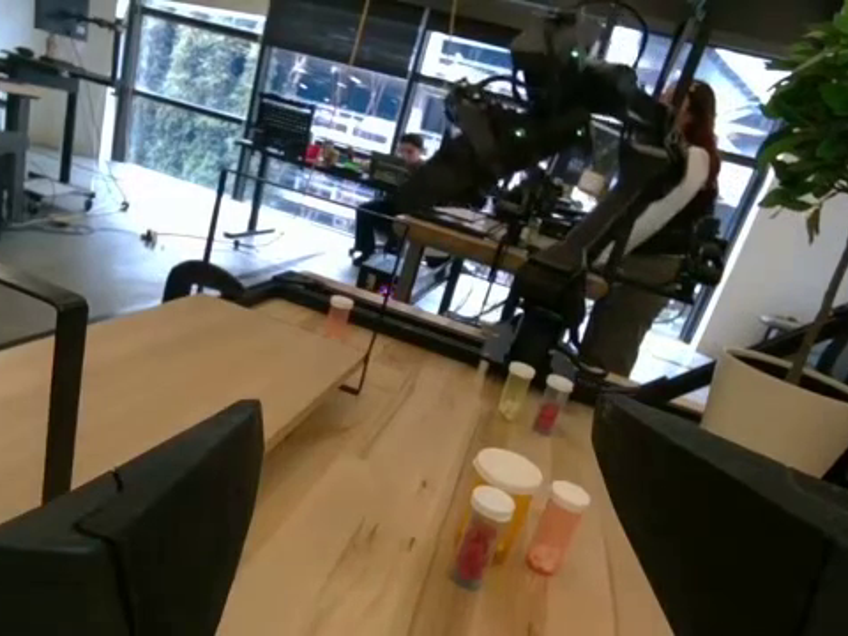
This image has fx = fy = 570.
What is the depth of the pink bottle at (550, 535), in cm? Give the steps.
Real size ≈ 6.5 cm
Edge pixels: (535, 570), (574, 485)
Apparent size = √((574 - 535)² + (570 - 485)²) = 94 px
Distance from the camera = focal length · real size / apparent size = 570 · 6.5 / 94 = 39.4 cm
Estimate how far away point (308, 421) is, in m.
0.509
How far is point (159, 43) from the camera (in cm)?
387.1
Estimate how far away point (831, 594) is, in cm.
5.7
